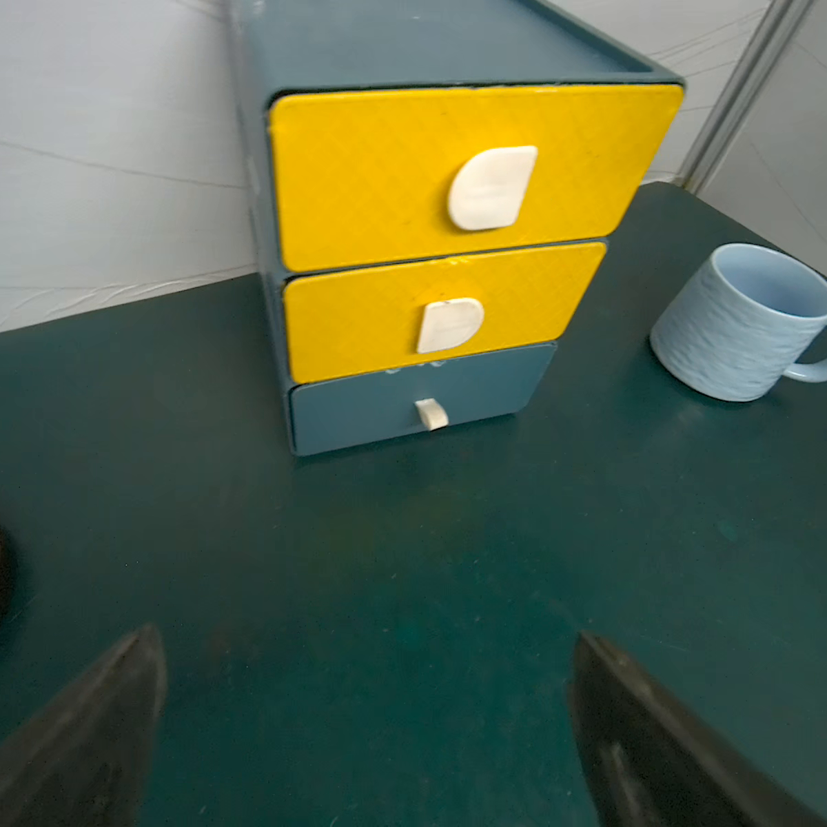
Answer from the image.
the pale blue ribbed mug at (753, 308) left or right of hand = right
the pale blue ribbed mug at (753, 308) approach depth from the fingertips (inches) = 10.7
